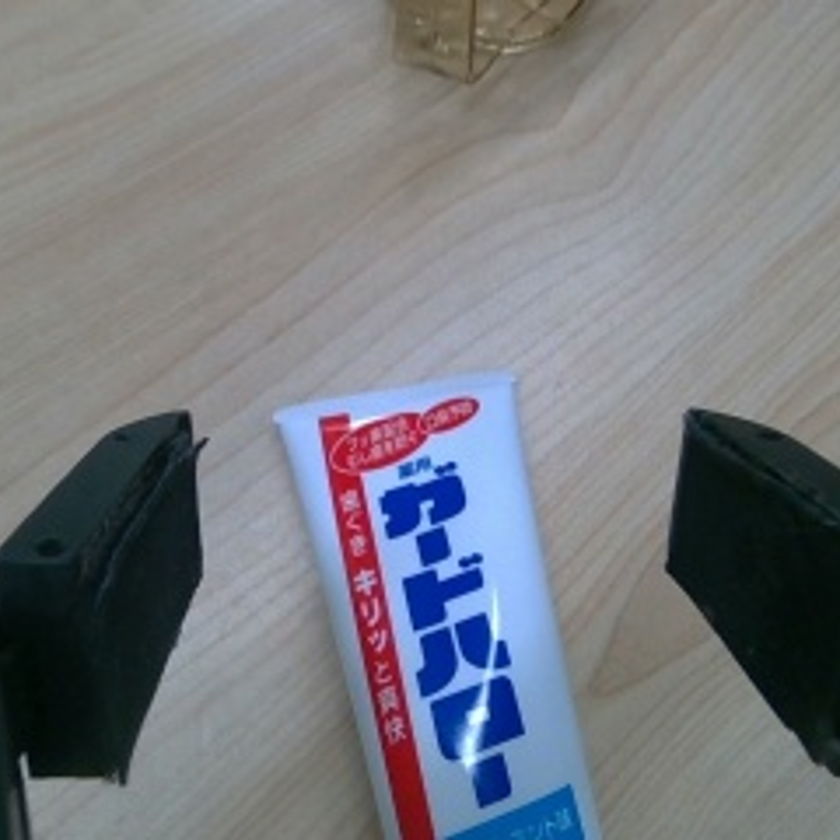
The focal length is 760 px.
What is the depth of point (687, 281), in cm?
20.8
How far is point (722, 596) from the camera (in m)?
0.088
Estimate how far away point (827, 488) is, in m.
0.075
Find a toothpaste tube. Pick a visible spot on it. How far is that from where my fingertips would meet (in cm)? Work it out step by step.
Where the fingertips would meet: at (422, 470), depth: about 11.4 cm
Toothpaste tube: at (404, 456), depth: about 18.0 cm
Forward = object depth - fingertip depth = 18.0 - 11.4 = 6.6 cm
Right of the fingertips: about 0.1 cm
Down from the fingertips: about 0.1 cm
Total distance = sqrt(forward^2 + right^2 + down^2) = sqrt(6.6^2 + 0.1^2 + 0.1^2) = 6.6 cm
